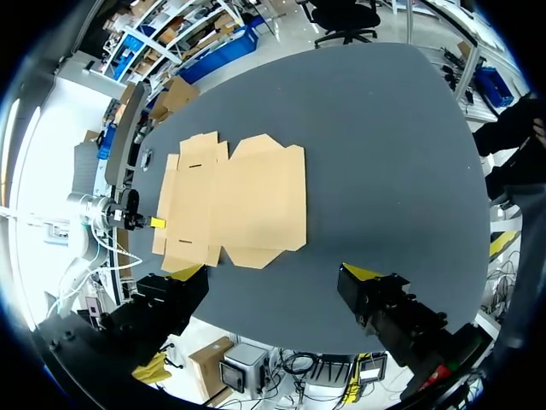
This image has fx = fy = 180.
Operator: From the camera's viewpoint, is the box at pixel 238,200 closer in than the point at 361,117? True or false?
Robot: false
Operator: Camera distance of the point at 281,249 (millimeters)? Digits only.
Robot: 309
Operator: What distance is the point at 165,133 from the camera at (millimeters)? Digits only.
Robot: 575
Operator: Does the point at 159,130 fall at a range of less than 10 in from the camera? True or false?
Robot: false
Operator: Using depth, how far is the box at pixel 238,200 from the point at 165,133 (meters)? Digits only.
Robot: 0.496
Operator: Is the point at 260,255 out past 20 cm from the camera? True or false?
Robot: true
